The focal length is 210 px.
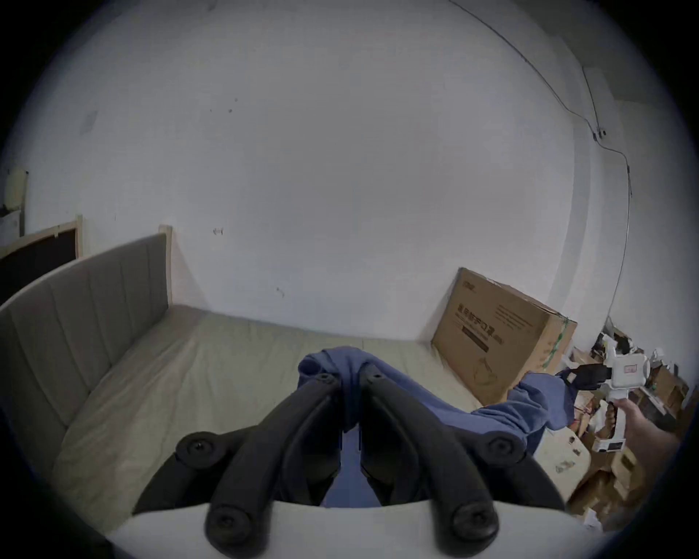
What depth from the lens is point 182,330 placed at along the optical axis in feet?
2.221

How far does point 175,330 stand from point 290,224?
68.5cm

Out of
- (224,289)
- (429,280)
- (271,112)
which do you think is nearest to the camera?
(271,112)

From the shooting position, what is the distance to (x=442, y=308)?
1135 mm

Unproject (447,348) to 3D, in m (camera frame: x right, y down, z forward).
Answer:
(0.556, 0.389, 1.062)

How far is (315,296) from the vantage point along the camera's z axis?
96.4cm

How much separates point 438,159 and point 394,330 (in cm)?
93.3

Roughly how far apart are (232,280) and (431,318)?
1.089m

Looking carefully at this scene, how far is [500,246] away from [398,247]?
715 mm

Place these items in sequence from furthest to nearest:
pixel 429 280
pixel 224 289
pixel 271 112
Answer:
1. pixel 429 280
2. pixel 224 289
3. pixel 271 112

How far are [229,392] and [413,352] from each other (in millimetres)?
891

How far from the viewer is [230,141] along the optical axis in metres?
0.665

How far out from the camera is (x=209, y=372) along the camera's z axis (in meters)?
0.546

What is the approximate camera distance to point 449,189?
0.906 meters

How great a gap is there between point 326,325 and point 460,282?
0.783 m

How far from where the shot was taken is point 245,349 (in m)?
0.725

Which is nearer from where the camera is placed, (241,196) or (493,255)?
(241,196)

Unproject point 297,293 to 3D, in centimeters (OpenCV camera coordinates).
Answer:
(-24.4, 6.2, 94.4)

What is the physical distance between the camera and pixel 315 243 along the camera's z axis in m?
0.888

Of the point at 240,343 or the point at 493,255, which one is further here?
the point at 493,255

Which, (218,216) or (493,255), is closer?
(218,216)

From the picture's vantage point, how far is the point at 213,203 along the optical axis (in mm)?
742

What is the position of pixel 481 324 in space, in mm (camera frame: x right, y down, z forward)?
(642, 213, 868)
